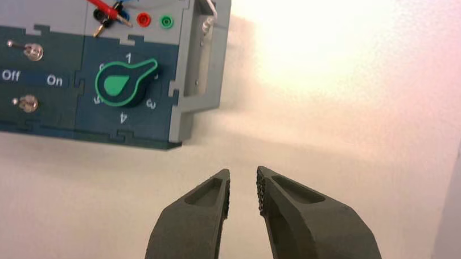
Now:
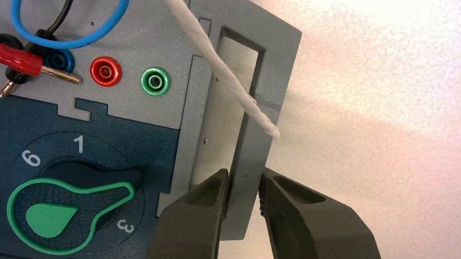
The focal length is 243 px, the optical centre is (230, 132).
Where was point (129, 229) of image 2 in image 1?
[153, 106]
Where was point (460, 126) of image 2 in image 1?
[360, 64]
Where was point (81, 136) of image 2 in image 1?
[130, 53]
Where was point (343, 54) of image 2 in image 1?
[274, 29]
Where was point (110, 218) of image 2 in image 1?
[143, 98]
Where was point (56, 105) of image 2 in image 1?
[119, 39]
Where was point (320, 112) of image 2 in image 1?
[268, 65]
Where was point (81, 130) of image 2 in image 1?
[130, 51]
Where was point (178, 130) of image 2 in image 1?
[178, 45]
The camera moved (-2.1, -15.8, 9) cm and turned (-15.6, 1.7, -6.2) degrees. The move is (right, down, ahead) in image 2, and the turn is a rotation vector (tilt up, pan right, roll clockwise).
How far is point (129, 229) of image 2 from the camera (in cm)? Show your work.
In image 1: (153, 106)
Lens distortion: small
Corrected for the turn = (153, 106) rotated by (15.6, -1.7, 6.2) degrees = (146, 25)
Parallax in y = 25 − 229 = -204 px
Pixels from centre = 25 − 132 = -107 px
Depth = (focal length × move down − pixels from centre × move ahead) ÷ parallax = (243 × (-15.8) − (-107) × 9) ÷ (-204) = (-3839.4 − (-963)) ÷ (-204) = -2876.4 ÷ (-204) = 14.1 cm
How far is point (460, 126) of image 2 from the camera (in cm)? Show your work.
In image 1: (360, 64)
Lens distortion: small
Corrected for the turn = (360, 64) rotated by (15.6, -1.7, 6.2) degrees = (376, 3)
Parallax in y = 3 − 126 = -123 px
Pixels from centre = 3 − 132 = -129 px
Depth = (focal length × move down − pixels from centre × move ahead) ÷ parallax = (243 × (-15.8) − (-129) × 9) ÷ (-123) = (-3839.4 − (-1161)) ÷ (-123) = -2678.4 ÷ (-123) = 21.8 cm
